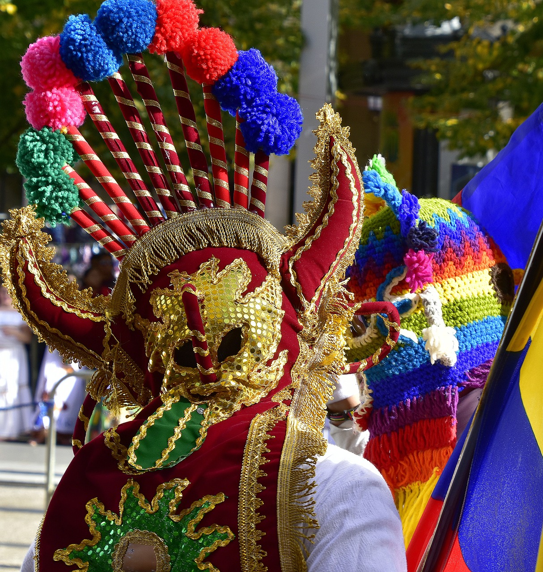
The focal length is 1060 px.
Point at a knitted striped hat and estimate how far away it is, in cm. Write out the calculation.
Pixel: (430, 333)
Endpoints: (408, 541), (428, 198)
Size in pixels = √((428 − 408)² + (541 − 198)²) = 344 px
Real size ≈ 55.2 cm
Distance = focal length × real size / size in pixels = 1060 × 55.2 / 344 = 170.1 cm
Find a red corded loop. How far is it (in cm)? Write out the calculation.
Pixel: (389, 338)
Endpoints: (368, 369), (388, 302)
Size in pixels = √((388 − 368)² + (369 − 302)²) = 70 px
Real size ≈ 10.0 cm
Distance = focal length × real size / size in pixels = 1060 × 10.0 / 70 = 151.4 cm
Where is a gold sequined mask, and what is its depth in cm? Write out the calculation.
Pixel: (222, 337)
Endpoints: (211, 258), (226, 414)
Size in pixels = √((226 − 211)² + (414 − 258)²) = 157 px
Real size ≈ 20.4 cm
Distance = focal length × real size / size in pixels = 1060 × 20.4 / 157 = 137.7 cm
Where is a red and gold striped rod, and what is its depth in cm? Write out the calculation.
Pixel: (161, 132)
Endpoints: (133, 55), (189, 209)
Size in pixels = √((189 − 133)² + (209 − 55)²) = 164 px
Real size ≈ 22.8 cm
Distance = focal length × real size / size in pixels = 1060 × 22.8 / 164 = 147.4 cm
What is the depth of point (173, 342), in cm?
135.8
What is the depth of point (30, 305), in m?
1.44
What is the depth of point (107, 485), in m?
1.34
